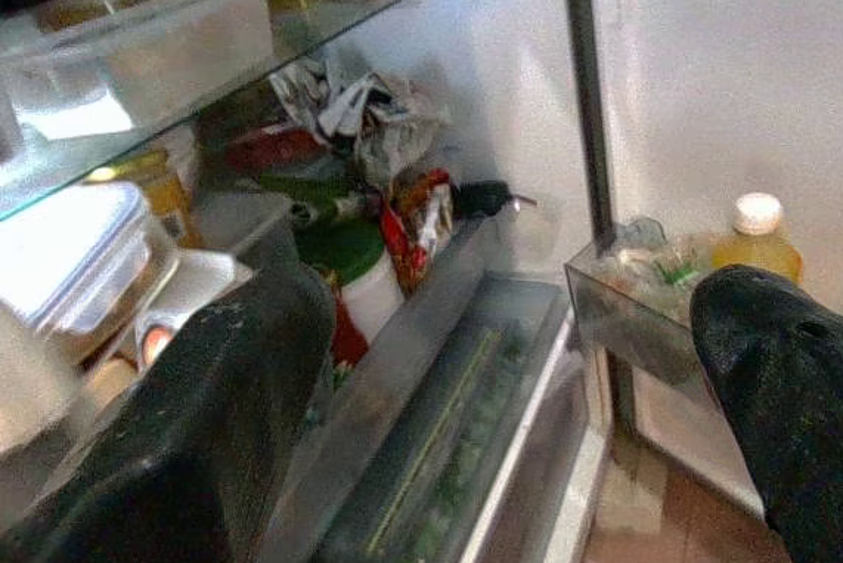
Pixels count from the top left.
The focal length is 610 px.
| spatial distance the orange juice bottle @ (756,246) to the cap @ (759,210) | 1.0 inches. |
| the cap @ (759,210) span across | 1.2 inches. |
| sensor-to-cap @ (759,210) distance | 16.0 inches. |
